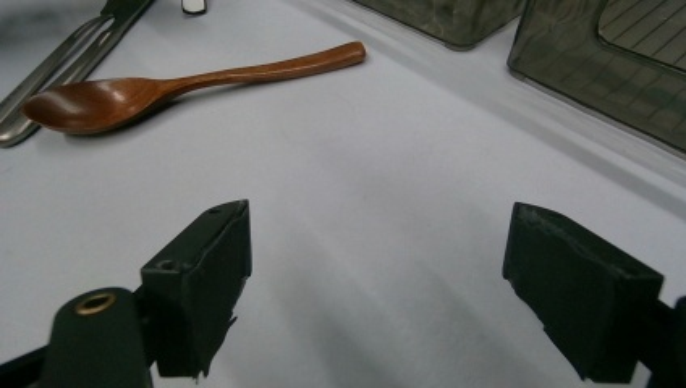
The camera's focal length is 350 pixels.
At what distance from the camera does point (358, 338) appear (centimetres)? Somewhere near 11.4cm.
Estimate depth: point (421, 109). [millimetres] About 177mm.
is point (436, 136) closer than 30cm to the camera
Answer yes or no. yes
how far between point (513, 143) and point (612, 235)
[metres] Around 0.053m, point to point.
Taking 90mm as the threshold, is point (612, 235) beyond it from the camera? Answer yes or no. yes
